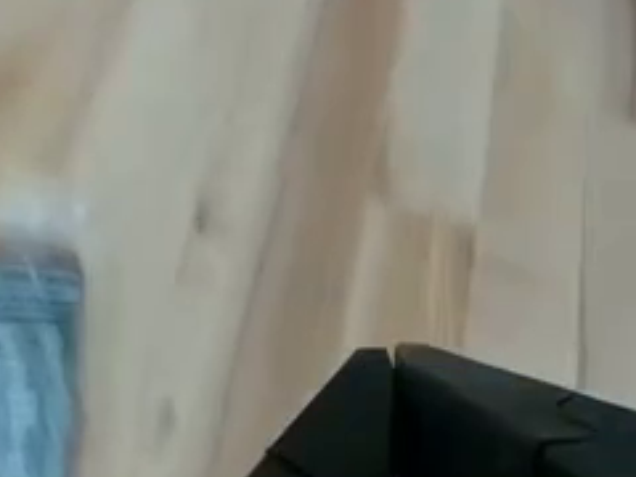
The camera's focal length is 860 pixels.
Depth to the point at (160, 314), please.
0.302 metres

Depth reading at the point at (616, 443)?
0.066 metres

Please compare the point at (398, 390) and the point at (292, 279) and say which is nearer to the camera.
The point at (398, 390)

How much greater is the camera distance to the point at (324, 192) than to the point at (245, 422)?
0.057 metres

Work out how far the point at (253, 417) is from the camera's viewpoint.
0.290 metres

